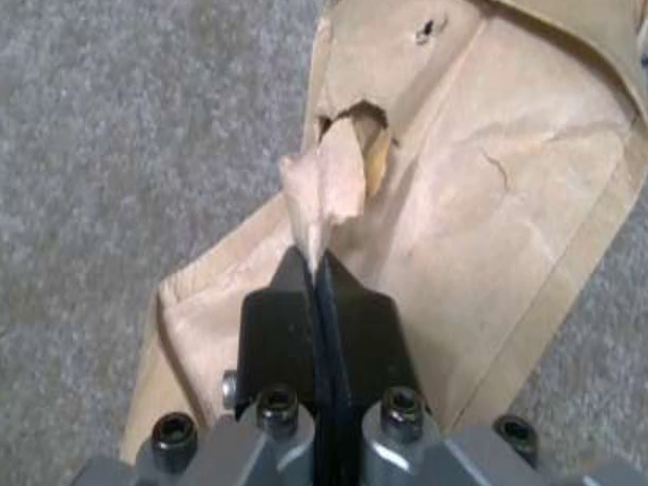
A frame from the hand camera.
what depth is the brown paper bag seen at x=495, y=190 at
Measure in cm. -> 15.2
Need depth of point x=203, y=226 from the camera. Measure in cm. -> 19.3
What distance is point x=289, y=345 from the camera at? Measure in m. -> 0.111
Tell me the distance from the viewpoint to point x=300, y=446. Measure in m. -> 0.093
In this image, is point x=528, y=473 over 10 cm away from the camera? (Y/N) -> N
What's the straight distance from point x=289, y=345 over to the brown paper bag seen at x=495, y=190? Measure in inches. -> 2.9
